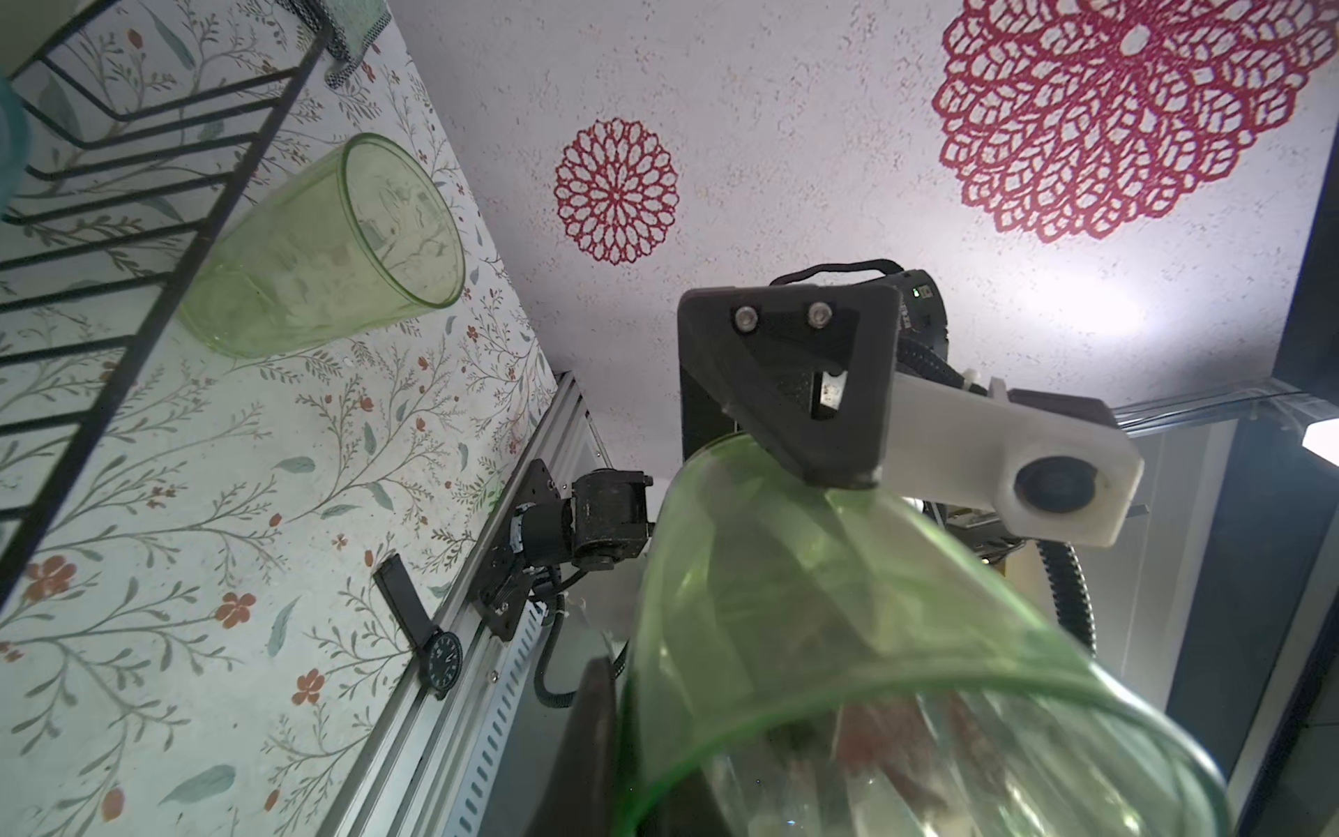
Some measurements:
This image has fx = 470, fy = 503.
1. Length of the green tumbler at pixel (341, 257)?
~15.2 centimeters.
